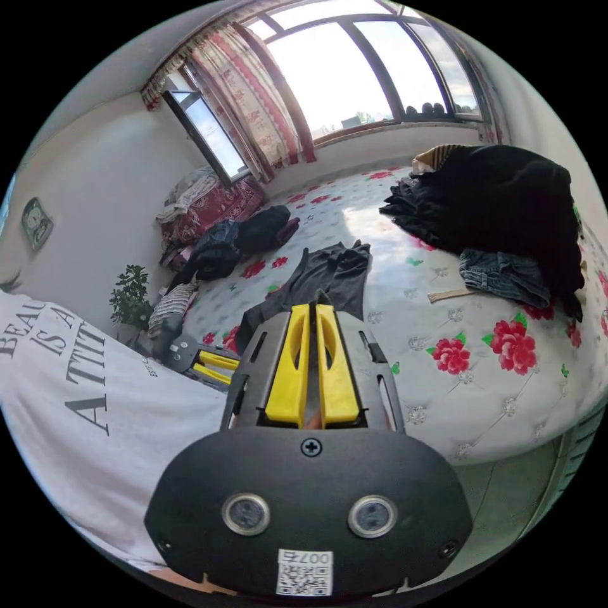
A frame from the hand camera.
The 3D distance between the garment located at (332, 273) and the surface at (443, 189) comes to 67 cm.
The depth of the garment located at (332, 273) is 77 cm.
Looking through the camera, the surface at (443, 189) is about 54 cm away.
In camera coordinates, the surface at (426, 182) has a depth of 64 cm.
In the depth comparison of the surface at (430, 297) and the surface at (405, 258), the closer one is the surface at (430, 297).
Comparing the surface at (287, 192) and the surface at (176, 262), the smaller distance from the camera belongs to the surface at (176, 262).
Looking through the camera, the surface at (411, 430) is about 31 cm away.
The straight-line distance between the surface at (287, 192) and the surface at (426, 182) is 212 cm.
